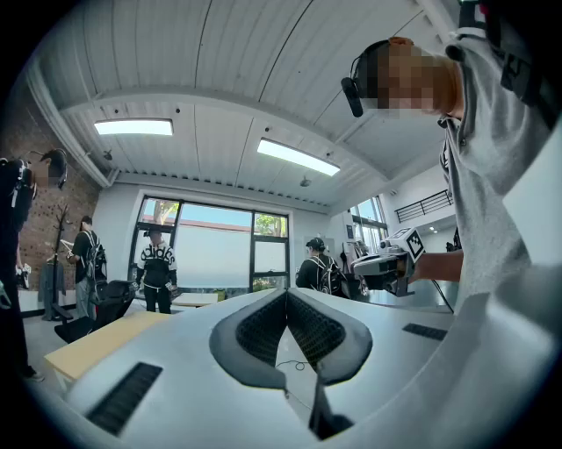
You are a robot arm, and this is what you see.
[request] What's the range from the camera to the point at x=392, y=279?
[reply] 23.8 cm
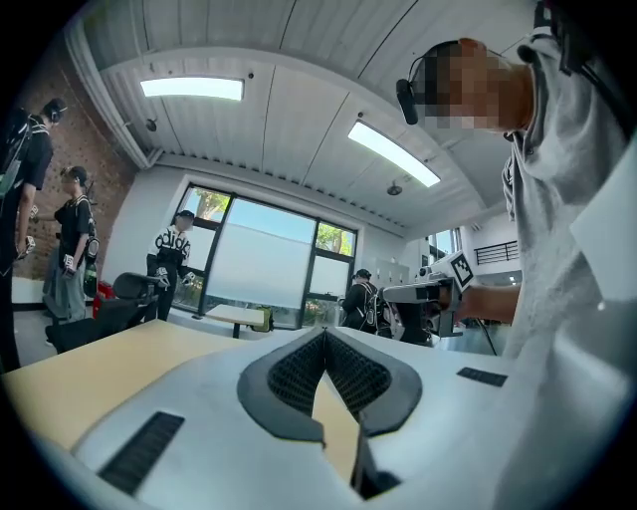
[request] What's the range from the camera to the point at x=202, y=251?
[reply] 177.8 cm
